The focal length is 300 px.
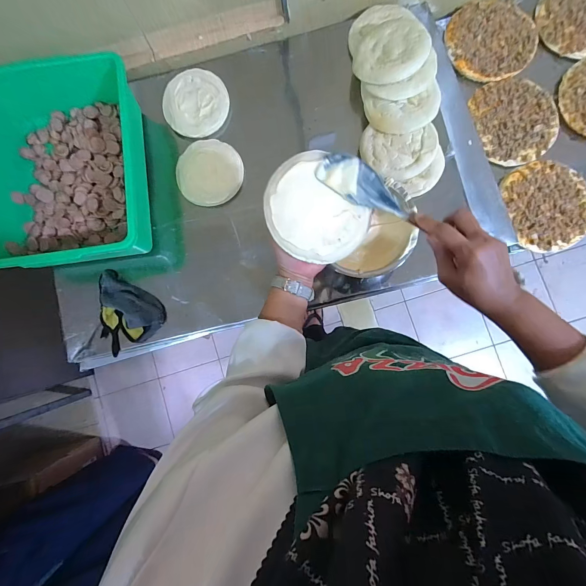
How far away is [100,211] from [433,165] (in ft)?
2.324

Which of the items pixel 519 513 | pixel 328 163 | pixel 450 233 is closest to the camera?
pixel 519 513

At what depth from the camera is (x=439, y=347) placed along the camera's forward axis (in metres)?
1.393

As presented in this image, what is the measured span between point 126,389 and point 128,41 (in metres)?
1.394

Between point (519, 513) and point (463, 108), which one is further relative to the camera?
point (463, 108)

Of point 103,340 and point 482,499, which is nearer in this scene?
point 482,499

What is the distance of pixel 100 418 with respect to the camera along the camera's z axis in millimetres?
1483

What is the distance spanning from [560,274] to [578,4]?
1.079 metres

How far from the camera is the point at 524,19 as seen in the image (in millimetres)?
726

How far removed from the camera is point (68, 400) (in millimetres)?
1373

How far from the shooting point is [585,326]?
55.59 inches

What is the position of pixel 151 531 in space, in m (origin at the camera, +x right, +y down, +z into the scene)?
(-0.077, 0.129, 0.163)

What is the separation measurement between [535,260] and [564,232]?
900mm

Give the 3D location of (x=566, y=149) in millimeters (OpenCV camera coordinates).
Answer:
(650, -340, 713)

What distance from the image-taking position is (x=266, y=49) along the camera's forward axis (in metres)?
0.701

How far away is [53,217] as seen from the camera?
0.656 m

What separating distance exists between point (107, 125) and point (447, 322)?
54.93 inches

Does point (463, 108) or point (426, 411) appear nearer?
point (426, 411)

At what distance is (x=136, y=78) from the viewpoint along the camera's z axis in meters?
0.699

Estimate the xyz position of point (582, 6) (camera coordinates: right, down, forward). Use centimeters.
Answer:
(68.4, -67.6, 70.9)

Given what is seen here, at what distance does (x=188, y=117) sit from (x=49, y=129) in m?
0.317

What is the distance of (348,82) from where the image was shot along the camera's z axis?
0.704m

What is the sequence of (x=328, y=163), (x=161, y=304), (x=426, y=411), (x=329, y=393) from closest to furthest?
(x=426, y=411)
(x=329, y=393)
(x=328, y=163)
(x=161, y=304)
